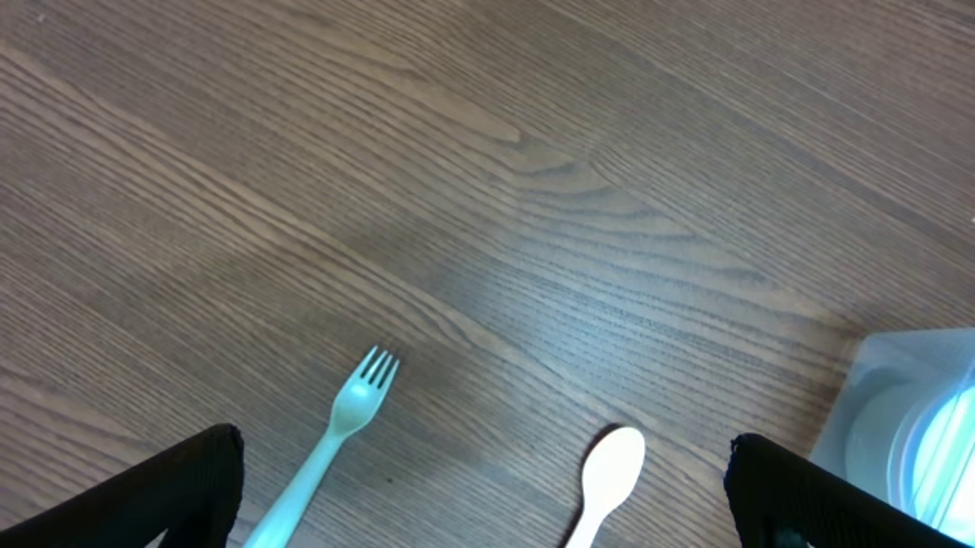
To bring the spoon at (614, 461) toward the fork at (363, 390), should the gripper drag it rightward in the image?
no
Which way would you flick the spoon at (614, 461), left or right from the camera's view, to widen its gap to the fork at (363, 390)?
right
